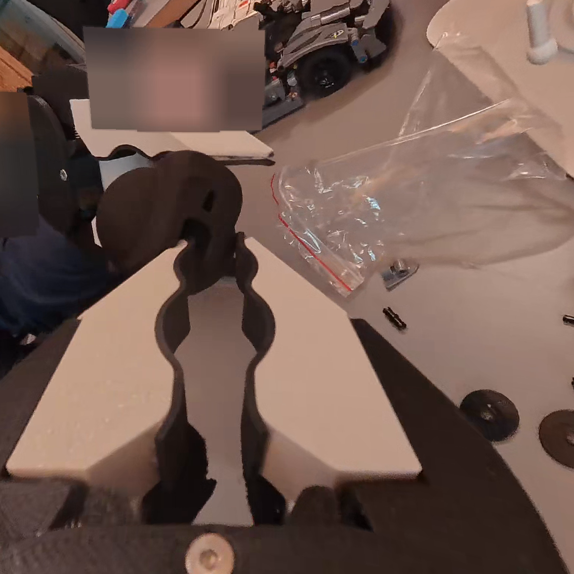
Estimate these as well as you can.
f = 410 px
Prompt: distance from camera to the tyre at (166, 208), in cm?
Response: 12.4 centimeters

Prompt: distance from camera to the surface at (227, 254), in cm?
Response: 14.1 centimeters

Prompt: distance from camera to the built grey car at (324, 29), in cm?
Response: 35.0 centimeters

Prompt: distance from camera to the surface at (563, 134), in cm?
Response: 25.5 centimeters

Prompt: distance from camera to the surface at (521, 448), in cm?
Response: 20.7 centimeters

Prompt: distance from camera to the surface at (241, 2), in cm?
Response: 57.8 centimeters

